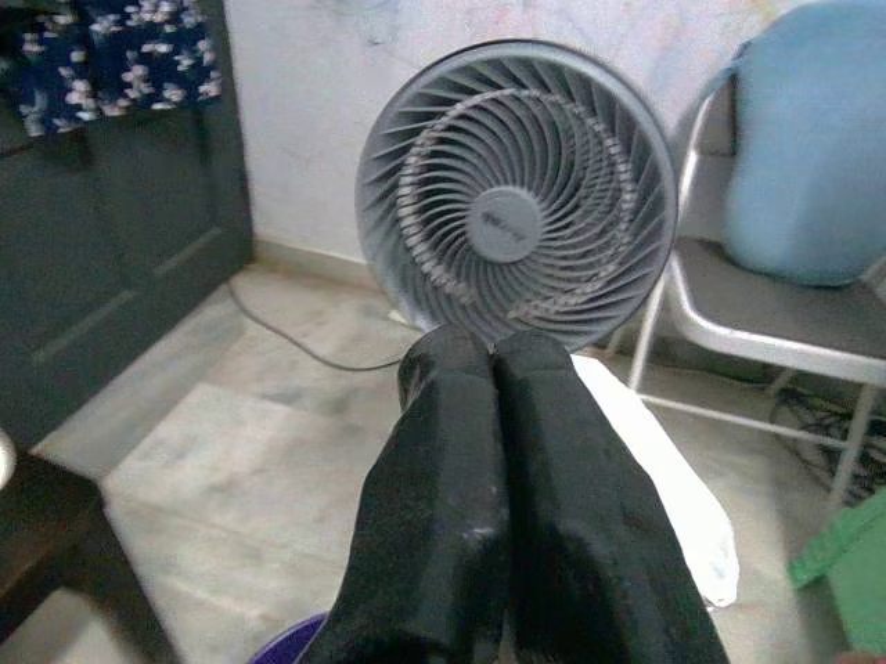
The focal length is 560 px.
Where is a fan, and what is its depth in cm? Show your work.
Pixel: (518, 186)
Edge pixels: (357, 181), (676, 202)
Span in pixels = sqrt((676 - 357)**2 + (202 - 181)**2) = 320 px
True span ~ 24.5 cm
Depth = focal length * true span / span in pixels = 560 * 24.5 / 320 = 42.9 cm
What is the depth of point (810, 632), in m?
0.855
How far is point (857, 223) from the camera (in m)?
0.894
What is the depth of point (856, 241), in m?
0.903
